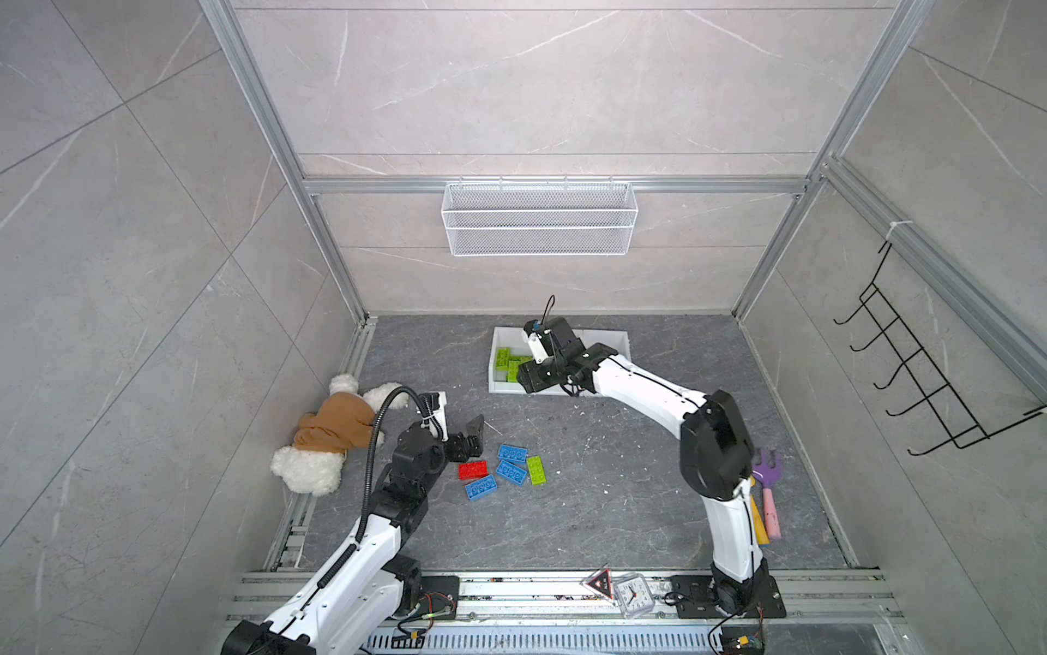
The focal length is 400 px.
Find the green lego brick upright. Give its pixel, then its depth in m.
(537, 471), 0.904 m
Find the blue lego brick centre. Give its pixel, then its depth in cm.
(507, 471), 89.2 cm
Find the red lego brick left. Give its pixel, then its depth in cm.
(467, 470), 89.3 cm
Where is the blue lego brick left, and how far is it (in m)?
(475, 490), 0.872 m
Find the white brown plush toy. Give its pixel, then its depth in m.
(339, 426), 0.905 m
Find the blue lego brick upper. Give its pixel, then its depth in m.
(519, 455), 0.919 m
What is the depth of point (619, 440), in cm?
96.4
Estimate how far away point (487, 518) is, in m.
0.847
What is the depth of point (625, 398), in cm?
62.9
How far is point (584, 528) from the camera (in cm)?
83.5
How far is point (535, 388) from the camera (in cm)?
83.3
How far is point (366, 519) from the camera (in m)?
0.559
